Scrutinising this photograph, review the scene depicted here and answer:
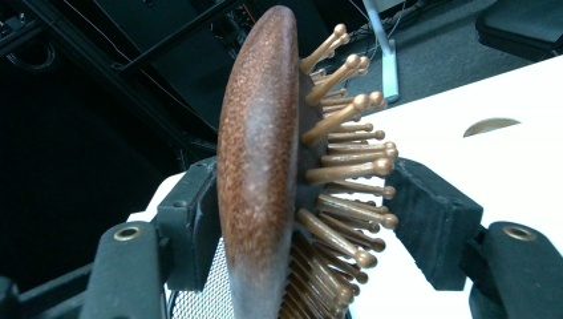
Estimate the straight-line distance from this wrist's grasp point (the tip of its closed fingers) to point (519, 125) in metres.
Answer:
0.222

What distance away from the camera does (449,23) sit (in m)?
1.447

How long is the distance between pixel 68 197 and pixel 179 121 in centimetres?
59.4

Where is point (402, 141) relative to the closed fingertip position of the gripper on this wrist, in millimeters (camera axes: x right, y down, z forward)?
(125, -26, 203)

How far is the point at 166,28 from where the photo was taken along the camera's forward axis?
1341 mm

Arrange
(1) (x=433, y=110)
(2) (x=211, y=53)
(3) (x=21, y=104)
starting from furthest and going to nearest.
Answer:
(2) (x=211, y=53) > (3) (x=21, y=104) > (1) (x=433, y=110)

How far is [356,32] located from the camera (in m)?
1.793

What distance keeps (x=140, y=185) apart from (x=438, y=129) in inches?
55.75

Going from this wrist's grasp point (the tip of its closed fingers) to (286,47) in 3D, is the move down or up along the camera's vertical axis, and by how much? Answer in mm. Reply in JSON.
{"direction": "up", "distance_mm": 34}

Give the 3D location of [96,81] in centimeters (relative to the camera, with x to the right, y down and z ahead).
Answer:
(-80.9, -33.8, 125.6)

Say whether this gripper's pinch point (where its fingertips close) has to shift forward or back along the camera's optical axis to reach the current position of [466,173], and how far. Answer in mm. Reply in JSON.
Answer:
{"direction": "forward", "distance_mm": 118}

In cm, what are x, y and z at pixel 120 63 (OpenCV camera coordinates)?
(-70.2, -41.8, 125.3)

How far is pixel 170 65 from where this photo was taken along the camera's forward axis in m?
1.405

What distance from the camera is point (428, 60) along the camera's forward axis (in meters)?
1.348

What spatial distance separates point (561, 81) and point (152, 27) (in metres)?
1.462

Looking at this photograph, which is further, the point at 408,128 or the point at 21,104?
the point at 21,104

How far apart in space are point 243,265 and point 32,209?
1.307 m

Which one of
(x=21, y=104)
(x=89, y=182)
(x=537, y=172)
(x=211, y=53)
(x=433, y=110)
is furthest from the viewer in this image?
(x=211, y=53)

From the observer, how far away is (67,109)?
1.172 m

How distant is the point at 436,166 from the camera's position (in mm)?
249

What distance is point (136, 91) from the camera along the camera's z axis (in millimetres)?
1291

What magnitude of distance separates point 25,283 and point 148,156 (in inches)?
27.10

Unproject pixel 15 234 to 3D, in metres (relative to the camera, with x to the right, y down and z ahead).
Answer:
(-0.897, 0.255, 0.969)

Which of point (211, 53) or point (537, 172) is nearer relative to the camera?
point (537, 172)

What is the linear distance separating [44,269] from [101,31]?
961 millimetres

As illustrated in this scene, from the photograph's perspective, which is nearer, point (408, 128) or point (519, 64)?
point (408, 128)

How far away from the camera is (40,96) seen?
1098 millimetres
